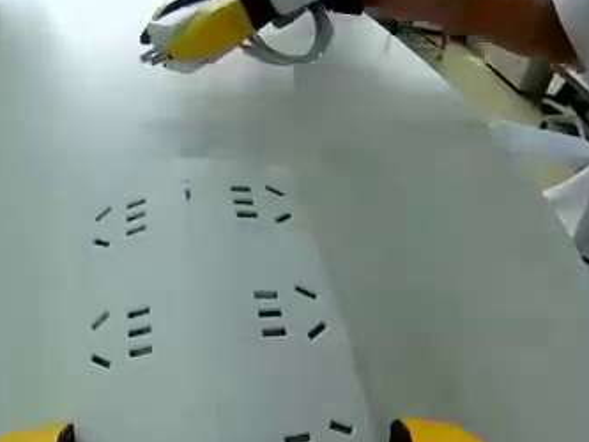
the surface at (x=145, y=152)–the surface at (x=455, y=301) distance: 7.0 inches
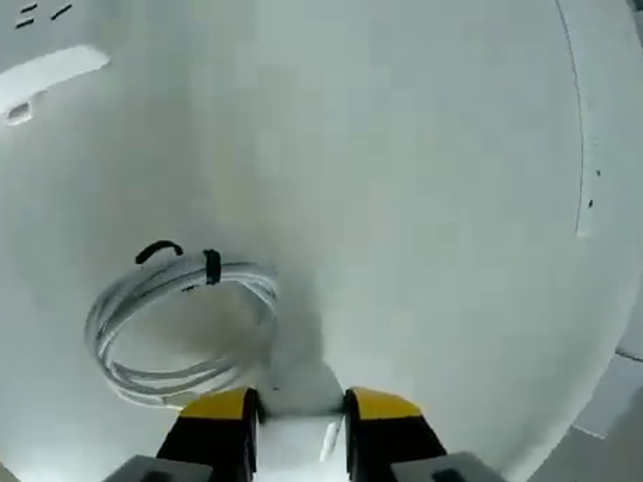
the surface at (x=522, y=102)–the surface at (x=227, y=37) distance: 6.0 inches
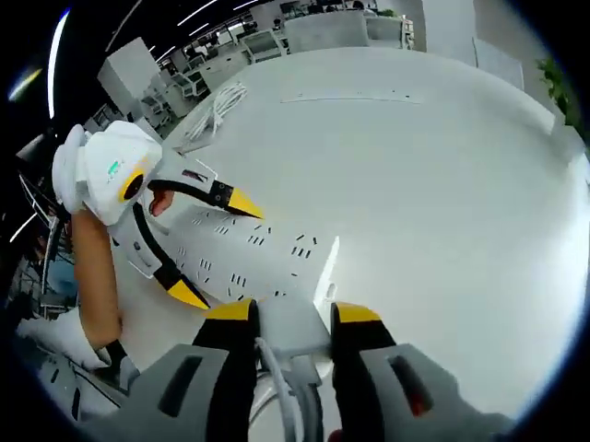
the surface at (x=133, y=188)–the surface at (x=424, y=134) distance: 13.4 inches
